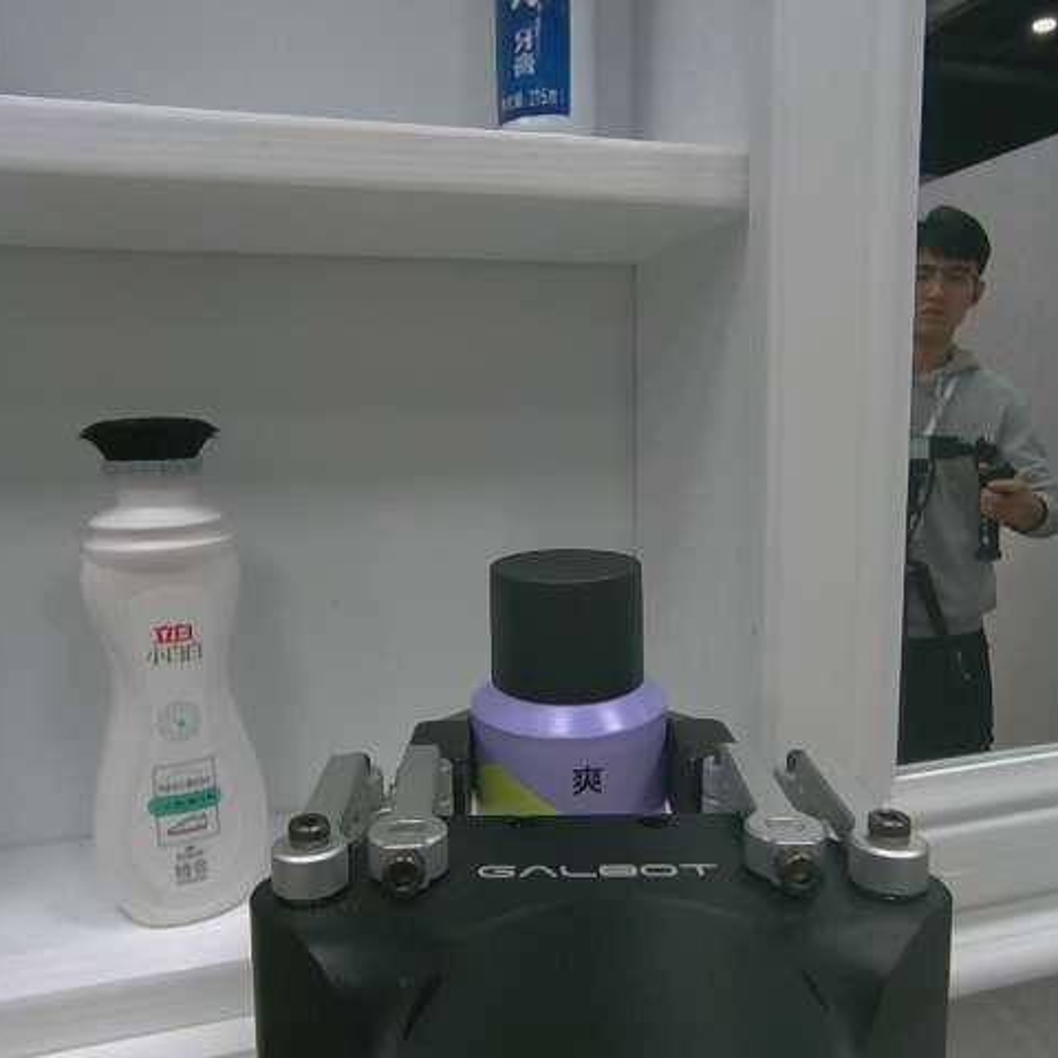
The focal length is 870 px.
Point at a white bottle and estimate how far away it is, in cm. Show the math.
Location: (168, 684)
Endpoints: (158, 416), (187, 924)
Apparent span = sqrt((187 - 158)**2 + (924 - 416)**2) = 509 px
Real span ~ 14.4 cm
Distance = focal length * real span / apparent span = 870 * 14.4 / 509 = 24.6 cm
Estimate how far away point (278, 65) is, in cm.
27.8
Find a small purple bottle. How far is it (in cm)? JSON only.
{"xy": [571, 726], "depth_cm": 17.6}
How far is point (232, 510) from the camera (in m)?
0.304
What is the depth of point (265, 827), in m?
0.269
